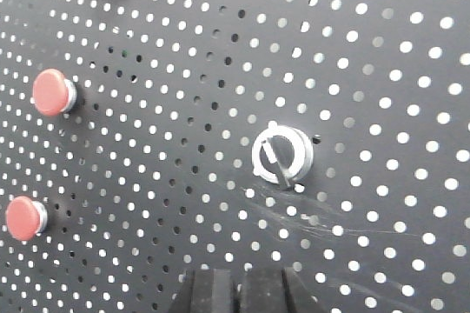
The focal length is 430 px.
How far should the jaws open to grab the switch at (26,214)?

Around 40 millimeters.

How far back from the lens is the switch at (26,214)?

Around 386 millimeters.

